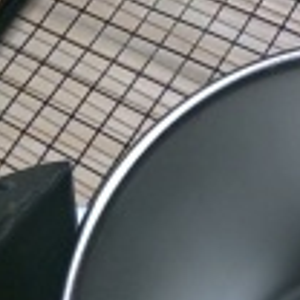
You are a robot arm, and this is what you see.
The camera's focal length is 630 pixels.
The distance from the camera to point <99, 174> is twenty-three centimetres.
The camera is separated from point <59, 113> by twenty-five centimetres.
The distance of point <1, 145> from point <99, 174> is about four centimetres.
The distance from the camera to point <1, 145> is twenty-five centimetres.
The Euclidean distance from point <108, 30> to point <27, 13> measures four centimetres.
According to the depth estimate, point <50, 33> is twenty-six centimetres from the camera.
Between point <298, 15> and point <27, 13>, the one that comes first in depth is point <298, 15>.
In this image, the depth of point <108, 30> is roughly twenty-five centimetres.
